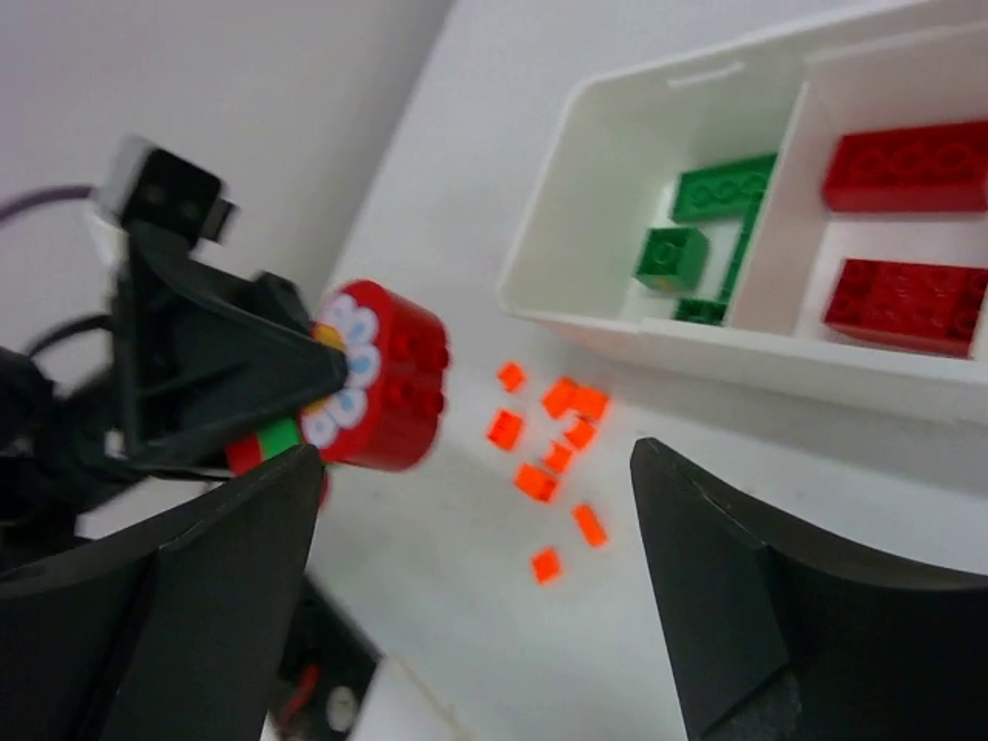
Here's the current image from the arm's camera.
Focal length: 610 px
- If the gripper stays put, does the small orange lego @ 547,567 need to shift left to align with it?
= yes
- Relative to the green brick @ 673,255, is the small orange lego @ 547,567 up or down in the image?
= down
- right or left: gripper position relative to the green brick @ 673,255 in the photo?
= left
